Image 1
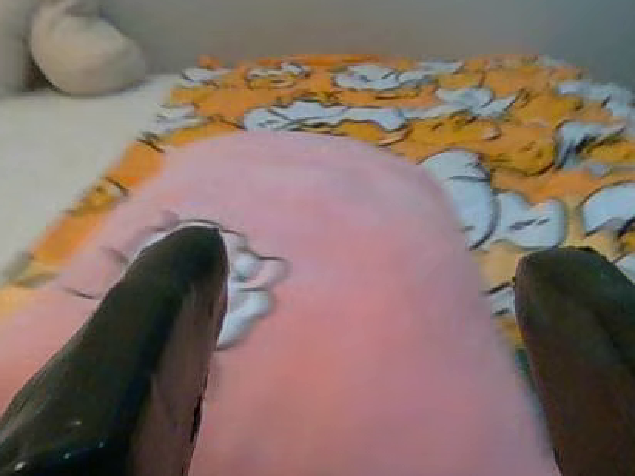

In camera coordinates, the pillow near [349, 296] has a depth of 27cm.
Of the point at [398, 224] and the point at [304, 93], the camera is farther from the point at [304, 93].
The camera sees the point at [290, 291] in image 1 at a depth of 27cm.
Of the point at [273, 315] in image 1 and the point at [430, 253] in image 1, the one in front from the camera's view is the point at [273, 315] in image 1.
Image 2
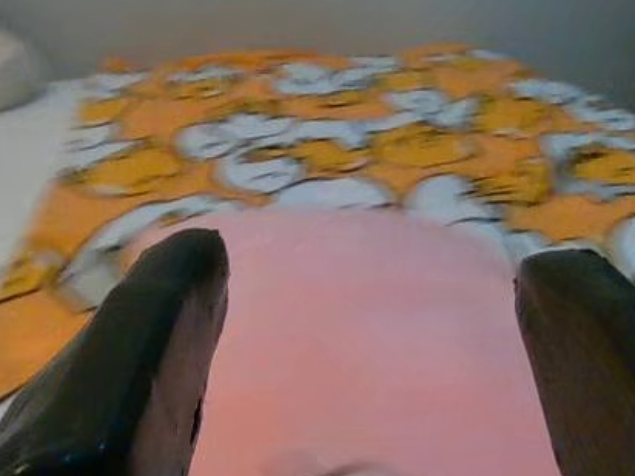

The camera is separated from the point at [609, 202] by 64cm.
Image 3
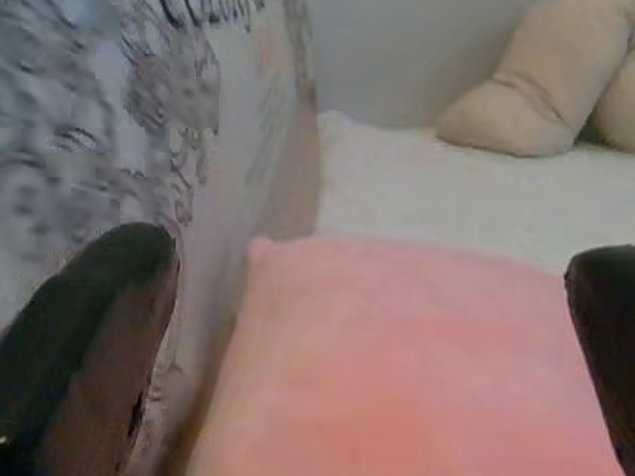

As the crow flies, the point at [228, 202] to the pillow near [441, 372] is 19cm.
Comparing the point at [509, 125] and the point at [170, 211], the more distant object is the point at [509, 125].
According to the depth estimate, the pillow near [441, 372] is 27cm from the camera.
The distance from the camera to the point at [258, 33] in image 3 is 57cm.
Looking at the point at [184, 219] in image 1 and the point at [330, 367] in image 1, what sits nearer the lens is the point at [330, 367] in image 1.
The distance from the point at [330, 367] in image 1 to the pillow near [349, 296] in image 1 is 3cm.
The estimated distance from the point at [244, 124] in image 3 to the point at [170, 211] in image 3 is 21cm.
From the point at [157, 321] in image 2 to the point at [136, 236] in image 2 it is 56cm.
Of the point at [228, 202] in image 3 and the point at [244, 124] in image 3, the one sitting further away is the point at [244, 124] in image 3.
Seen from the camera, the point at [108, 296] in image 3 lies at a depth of 8cm.
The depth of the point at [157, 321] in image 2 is 7cm.
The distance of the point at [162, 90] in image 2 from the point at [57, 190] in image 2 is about 36cm.
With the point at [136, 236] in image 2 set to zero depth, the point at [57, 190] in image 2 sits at 10cm.
